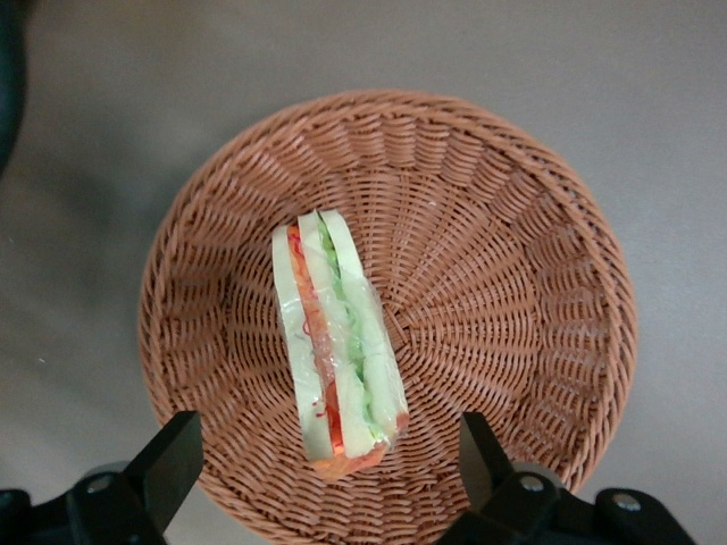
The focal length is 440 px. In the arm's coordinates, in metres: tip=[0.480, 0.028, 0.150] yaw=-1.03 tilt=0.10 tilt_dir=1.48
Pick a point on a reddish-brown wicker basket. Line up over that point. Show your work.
Reddish-brown wicker basket: pixel (511, 295)
Where the gripper would land: (345, 385)
Gap right in the picture: about 0.098 m
Gap up in the picture: about 0.027 m
Picture right, in the arm's axes = (cos(yaw), sin(yaw)) = (cos(-1.03), sin(-1.03)) = (0.515, -0.857)
Picture up, in the arm's axes = (-sin(yaw), cos(yaw)) = (0.857, 0.515)
Move = gap right * picture right + gap up * picture up = 0.098 * (0.515, -0.857) + 0.027 * (0.857, 0.515) = (0.074, -0.070) m
Target = tip + move = (0.480, 0.028) + (0.074, -0.070) = (0.554, -0.042) m
Distance to move = sqrt(0.074^2 + (-0.070)^2) = 0.102 m
Lined up already (within 0.02 m)? 0.102 >= 0.02, so no
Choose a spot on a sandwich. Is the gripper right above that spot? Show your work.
Sandwich: pixel (335, 353)
Where the gripper would land: (345, 385)
Gap right in the picture: about -0.006 m
Gap up in the picture: about 0.012 m
Picture right, in the arm's axes = (cos(yaw), sin(yaw)) = (cos(-1.03), sin(-1.03)) = (0.515, -0.857)
Picture up, in the arm's axes = (-sin(yaw), cos(yaw)) = (0.857, 0.515)
Move = gap right * picture right + gap up * picture up = -0.006 * (0.515, -0.857) + 0.012 * (0.857, 0.515) = (0.007, 0.011) m
Target = tip + move = (0.480, 0.028) + (0.007, 0.011) = (0.487, 0.039) m
Distance to move = sqrt(0.007^2 + 0.011^2) = 0.013 m
Lined up (within 0.02 m)? 0.013 < 0.02, so yes
